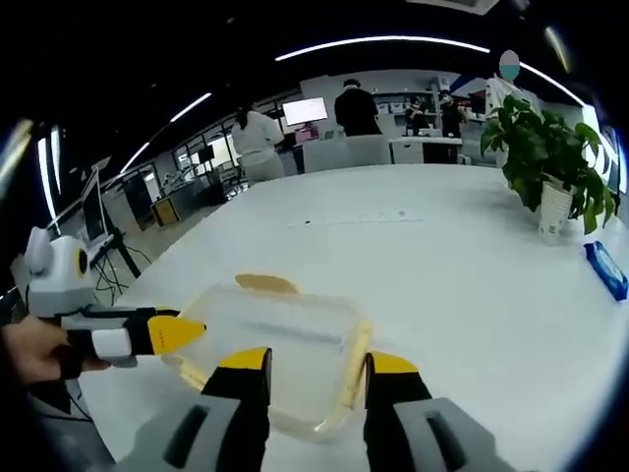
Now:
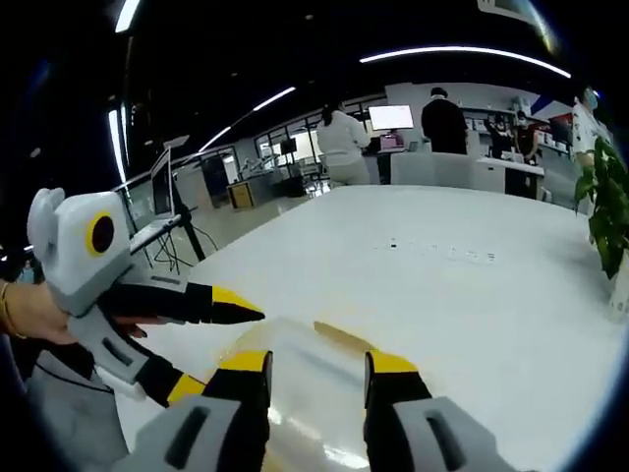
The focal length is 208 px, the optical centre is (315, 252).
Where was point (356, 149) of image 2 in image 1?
[269, 147]
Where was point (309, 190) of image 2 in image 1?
[230, 195]
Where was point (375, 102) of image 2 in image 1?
[290, 98]
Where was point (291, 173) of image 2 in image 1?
[211, 181]
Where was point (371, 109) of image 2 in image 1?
[285, 106]
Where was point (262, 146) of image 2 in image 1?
[181, 157]
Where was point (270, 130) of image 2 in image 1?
[187, 140]
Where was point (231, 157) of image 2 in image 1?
[151, 174]
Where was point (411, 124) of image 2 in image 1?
[325, 115]
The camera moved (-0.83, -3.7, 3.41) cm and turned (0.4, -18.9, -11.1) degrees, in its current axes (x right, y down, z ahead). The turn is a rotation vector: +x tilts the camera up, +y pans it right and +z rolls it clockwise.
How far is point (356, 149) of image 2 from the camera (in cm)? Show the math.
In image 1: (269, 147)
Lens distortion: too large to triangulate
Depth by eye ~ 133.8 cm
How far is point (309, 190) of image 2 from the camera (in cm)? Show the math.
In image 1: (230, 195)
Lens distortion: too large to triangulate
Depth by eye ~ 418.6 cm
